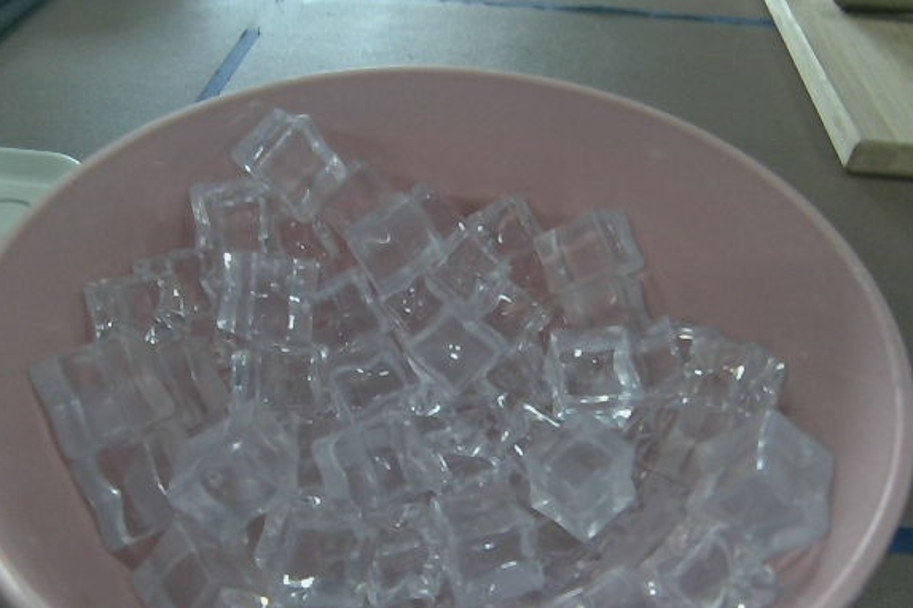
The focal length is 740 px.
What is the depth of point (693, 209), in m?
0.222
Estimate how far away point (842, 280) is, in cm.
18.7
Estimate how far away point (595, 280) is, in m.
0.232
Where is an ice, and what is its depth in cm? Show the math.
Position in the image: (286, 152)
Edge pixels: (257, 126), (331, 194)
Apparent size = sqrt((331 - 257)^2 + (194 - 126)^2) = 100 px
Actual size ≈ 3.0 cm
Depth = focal length * actual size / apparent size = 740 * 3.0 / 100 = 22.2 cm
